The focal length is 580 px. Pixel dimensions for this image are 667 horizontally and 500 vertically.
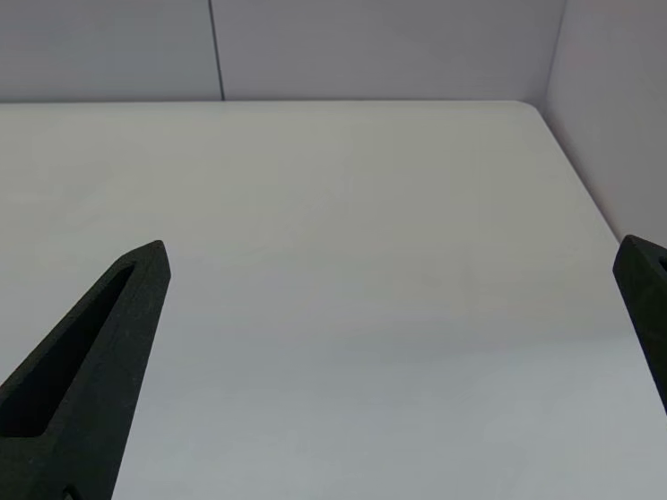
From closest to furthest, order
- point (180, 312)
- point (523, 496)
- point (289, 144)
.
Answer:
point (523, 496), point (180, 312), point (289, 144)

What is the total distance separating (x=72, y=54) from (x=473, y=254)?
0.501m

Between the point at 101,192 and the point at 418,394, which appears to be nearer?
the point at 418,394

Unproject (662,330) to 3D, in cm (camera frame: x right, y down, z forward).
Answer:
(6.0, 1.5, 10.5)

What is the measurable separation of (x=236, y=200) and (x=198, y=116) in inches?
7.53

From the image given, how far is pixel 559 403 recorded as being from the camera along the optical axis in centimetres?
32.6

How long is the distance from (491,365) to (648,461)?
97 millimetres

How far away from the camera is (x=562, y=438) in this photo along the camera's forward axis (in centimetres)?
30.5

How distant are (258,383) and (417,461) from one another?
0.104 metres

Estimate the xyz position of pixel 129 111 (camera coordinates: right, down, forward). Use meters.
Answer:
(-0.233, -0.157, 0.671)

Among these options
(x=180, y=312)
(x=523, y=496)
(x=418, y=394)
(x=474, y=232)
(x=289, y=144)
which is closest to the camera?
(x=523, y=496)

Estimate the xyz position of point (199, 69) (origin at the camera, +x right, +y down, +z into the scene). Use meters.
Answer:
(-0.151, -0.202, 0.662)

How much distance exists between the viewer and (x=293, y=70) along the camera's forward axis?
66.1 cm

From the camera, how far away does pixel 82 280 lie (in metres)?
0.427

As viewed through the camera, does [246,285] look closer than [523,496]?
No

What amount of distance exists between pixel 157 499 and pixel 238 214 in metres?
0.264

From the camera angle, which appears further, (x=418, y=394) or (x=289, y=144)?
(x=289, y=144)

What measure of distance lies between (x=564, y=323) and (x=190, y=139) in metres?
0.416

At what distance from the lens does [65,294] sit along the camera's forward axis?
1.359ft

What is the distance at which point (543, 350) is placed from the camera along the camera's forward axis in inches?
14.12

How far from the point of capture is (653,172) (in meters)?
0.405

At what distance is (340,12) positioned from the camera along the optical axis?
62.3 cm

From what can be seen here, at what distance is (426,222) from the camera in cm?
48.0
